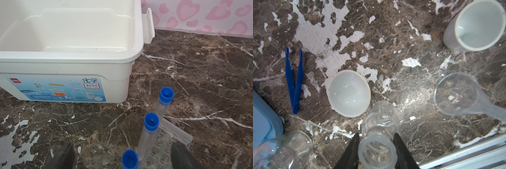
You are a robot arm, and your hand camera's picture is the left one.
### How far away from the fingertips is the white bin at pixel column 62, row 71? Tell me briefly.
17.9 cm in a straight line.

